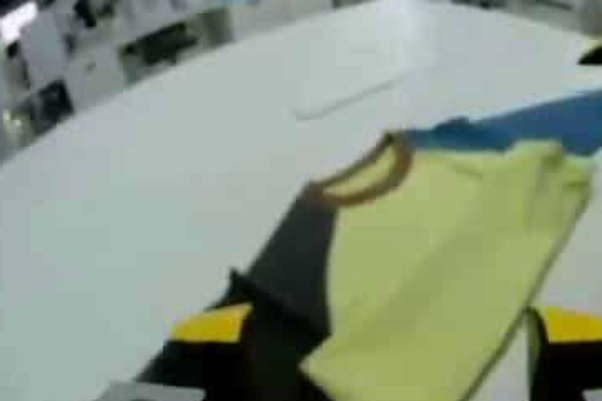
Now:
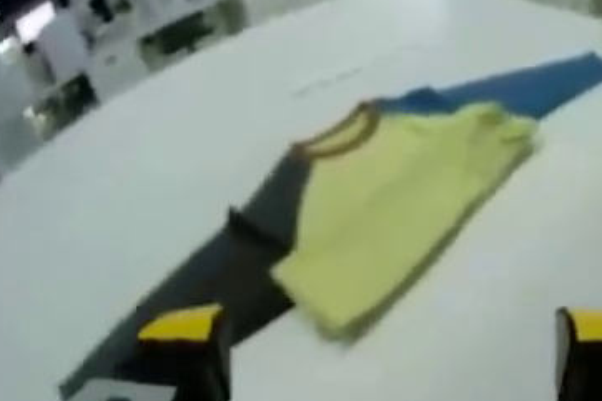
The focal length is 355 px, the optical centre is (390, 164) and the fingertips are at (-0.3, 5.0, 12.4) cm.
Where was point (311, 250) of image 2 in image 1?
[353, 336]
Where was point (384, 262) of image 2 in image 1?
[452, 348]
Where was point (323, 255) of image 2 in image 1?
[370, 343]
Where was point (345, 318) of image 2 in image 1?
out of view
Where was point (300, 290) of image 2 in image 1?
[346, 392]
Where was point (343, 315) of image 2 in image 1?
out of view
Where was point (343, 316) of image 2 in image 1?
out of view
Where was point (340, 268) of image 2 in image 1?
[395, 360]
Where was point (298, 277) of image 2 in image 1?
[341, 374]
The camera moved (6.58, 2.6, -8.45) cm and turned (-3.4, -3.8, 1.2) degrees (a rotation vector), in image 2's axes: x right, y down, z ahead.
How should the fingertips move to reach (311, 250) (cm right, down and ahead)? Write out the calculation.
Match in image 1: (353, 336)
Lens distortion: large, but it mostly cancels out here
Without the rotation = (353, 336) rotated by (3.4, 3.8, -1.2) degrees = (381, 310)
Parallax in x = 381 − 311 = 70 px
Pixels from centre = 381 − 390 = -9 px
Depth = (focal length × move right − pixels from centre × move ahead) ÷ parallax = (355 × 6.58 − (-9) × (-8.45)) ÷ 70 = (2335.9 − 76.05) ÷ 70 = 2259.85 ÷ 70 = 32.3 cm
Right of the camera ≈ -7.4 cm
Down from the camera ≈ 8.1 cm
From the fingertips = (right, down, depth) − fingertips = (-7.4, 8.1, 32.3) − (-0.3, 5.0, 12.4) = (-7.1, 3.1, 19.9) cm
Between the fingers? no
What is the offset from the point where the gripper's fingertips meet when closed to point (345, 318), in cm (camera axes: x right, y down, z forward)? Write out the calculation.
Match in image 1: out of view, so can't triangulate
Depth ≈ 26.1 cm
Right of the camera ≈ -3.6 cm
Down from the camera ≈ 12.2 cm
From the fingertips = (right, down, depth) − fingertips = (-3.6, 12.2, 26.1) − (-0.3, 5.0, 12.4) = (-3.3, 7.2, 13.7) cm
Between the fingers? no
